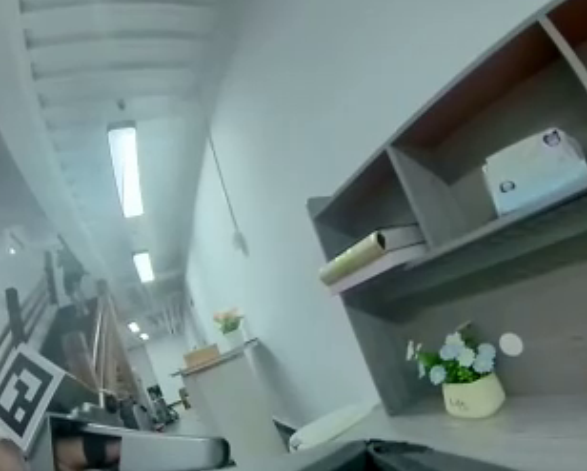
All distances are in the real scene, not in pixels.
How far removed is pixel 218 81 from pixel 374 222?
1.55 meters

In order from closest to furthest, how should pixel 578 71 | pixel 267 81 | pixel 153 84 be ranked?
1. pixel 578 71
2. pixel 267 81
3. pixel 153 84

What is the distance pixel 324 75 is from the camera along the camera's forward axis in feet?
2.84

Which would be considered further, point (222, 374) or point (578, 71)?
point (222, 374)

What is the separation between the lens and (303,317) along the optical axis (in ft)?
4.00

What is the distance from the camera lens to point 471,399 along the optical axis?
0.41 m

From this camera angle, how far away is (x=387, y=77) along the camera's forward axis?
0.65 m

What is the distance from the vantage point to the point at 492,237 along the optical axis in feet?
1.45

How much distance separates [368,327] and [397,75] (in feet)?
2.03

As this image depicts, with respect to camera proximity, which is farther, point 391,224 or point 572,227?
point 391,224

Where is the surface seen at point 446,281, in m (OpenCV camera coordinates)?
(0.327, 0.091, 0.553)

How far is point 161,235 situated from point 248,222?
2.48 meters

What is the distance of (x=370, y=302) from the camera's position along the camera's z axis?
28.26 inches

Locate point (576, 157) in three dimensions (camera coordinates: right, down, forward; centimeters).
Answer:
(35.1, -12.4, 26.3)

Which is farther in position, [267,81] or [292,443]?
[267,81]

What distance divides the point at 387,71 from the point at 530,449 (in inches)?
32.39

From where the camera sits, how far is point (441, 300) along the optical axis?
0.57m

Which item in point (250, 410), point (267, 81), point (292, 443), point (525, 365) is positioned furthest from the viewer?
point (250, 410)

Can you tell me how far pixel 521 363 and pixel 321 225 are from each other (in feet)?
1.89

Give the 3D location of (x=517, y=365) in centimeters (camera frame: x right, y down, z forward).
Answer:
(43.3, 24.3, 41.1)

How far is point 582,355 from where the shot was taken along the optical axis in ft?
0.98

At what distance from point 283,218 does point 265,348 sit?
0.94m

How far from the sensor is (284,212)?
1211mm
